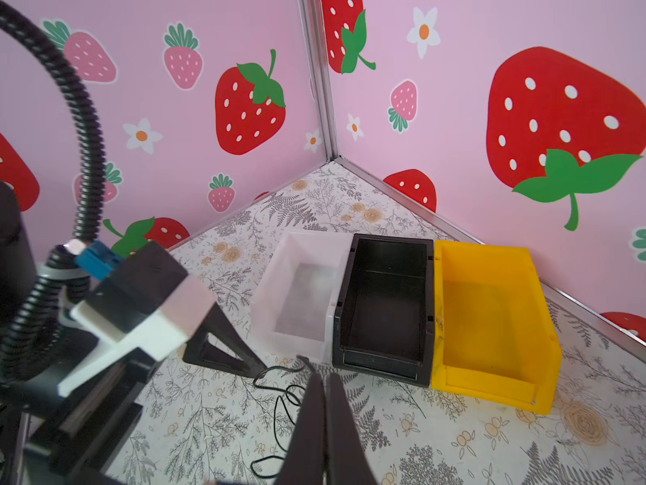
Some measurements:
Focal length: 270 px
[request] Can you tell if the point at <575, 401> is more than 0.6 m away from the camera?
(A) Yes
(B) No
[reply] B
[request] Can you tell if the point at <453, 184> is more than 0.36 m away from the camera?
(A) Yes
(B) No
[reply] A
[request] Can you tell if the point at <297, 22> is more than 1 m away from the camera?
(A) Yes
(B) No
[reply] B
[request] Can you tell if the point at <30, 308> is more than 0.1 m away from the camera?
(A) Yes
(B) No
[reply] A
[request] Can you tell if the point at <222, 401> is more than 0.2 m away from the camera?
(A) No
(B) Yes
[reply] B
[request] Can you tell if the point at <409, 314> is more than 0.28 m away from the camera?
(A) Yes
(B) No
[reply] A
